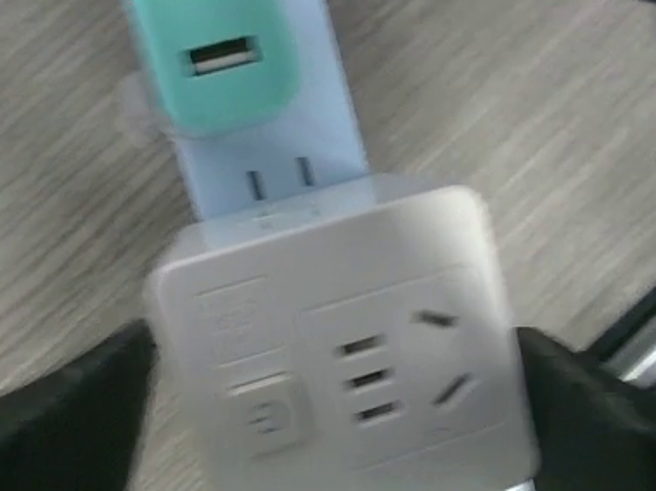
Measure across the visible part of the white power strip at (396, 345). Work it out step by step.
Real size ≈ 5.9 cm
Endpoints: (188, 409), (509, 311)
Size in pixels = √((509 − 188)² + (409 − 311)²) = 336 px
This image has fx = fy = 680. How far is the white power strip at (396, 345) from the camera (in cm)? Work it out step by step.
Depth = focal length × real size / size in pixels = 680 × 5.9 / 336 = 11.9 cm
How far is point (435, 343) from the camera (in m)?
0.121
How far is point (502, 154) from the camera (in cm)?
21.0
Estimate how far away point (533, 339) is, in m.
0.138
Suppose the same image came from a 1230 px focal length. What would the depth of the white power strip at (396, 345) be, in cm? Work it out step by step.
Depth = focal length × real size / size in pixels = 1230 × 5.9 / 336 = 21.6 cm
